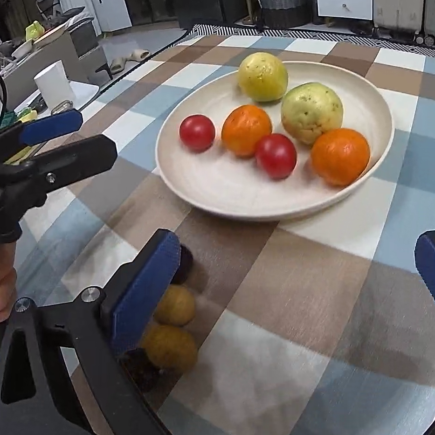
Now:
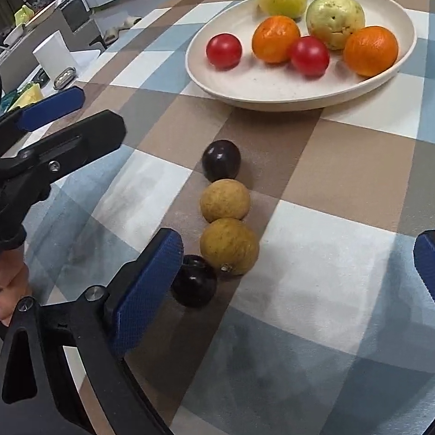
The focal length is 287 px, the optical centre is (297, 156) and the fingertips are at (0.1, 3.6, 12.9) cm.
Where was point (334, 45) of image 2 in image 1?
[304, 141]
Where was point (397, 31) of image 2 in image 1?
[376, 128]
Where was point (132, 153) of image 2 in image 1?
[104, 225]
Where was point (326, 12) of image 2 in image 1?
[299, 106]
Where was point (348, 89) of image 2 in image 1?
[305, 206]
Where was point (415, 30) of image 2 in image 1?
[393, 126]
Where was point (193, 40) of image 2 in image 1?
[173, 111]
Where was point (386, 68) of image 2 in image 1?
[352, 180]
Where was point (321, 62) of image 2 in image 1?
[286, 164]
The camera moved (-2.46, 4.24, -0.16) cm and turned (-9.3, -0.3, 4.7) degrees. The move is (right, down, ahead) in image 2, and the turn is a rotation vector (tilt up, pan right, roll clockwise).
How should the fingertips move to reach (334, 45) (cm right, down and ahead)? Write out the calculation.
Match in image 1: (304, 141)
Lens distortion: too large to triangulate
Depth by eye ≈ 20.9 cm
Right of the camera ≈ 2.8 cm
Down from the camera ≈ -8.6 cm
From the fingertips = (right, down, depth) - fingertips = (2.8, -8.6, 20.9) - (0.1, 3.6, 12.9) = (2.7, -12.2, 8.0) cm
Between the fingers? no
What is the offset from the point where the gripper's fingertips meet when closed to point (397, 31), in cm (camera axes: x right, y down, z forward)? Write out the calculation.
Match in image 1: (376, 128)
Lens distortion: too large to triangulate
Depth by eye ≈ 22.3 cm
Right of the camera ≈ 8.7 cm
Down from the camera ≈ -10.8 cm
From the fingertips = (right, down, depth) - fingertips = (8.7, -10.8, 22.3) - (0.1, 3.6, 12.9) = (8.6, -14.4, 9.4) cm
Between the fingers? no
